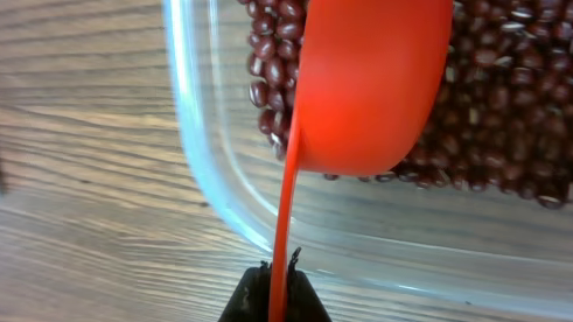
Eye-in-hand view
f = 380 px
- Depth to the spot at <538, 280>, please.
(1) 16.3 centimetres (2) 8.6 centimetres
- 1
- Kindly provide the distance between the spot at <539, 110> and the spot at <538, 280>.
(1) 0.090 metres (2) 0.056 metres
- 1
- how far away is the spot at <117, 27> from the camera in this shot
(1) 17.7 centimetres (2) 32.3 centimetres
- 1
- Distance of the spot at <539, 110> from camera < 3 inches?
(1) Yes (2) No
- 2
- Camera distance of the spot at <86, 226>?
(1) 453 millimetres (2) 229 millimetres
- 2
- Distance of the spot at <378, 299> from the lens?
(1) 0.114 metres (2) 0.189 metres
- 2
